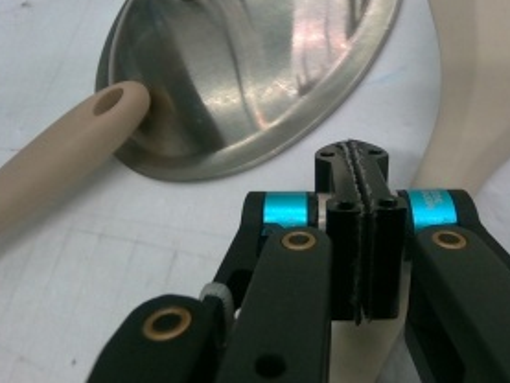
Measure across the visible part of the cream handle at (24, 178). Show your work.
Actual size ≈ 1.9 cm
Edges: (11, 161), (43, 204)
Apparent size = √((43 − 11)² + (204 − 161)²) = 54 px
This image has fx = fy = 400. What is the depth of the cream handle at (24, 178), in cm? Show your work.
Distance from the camera = focal length × actual size ÷ apparent size = 400 × 1.9 ÷ 54 = 14.1 cm
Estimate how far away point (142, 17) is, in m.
0.176
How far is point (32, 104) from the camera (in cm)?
21.3
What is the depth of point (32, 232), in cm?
17.1
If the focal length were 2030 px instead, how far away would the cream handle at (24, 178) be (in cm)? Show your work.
Distance from the camera = focal length × actual size ÷ apparent size = 2030 × 1.9 ÷ 54 = 71.4 cm
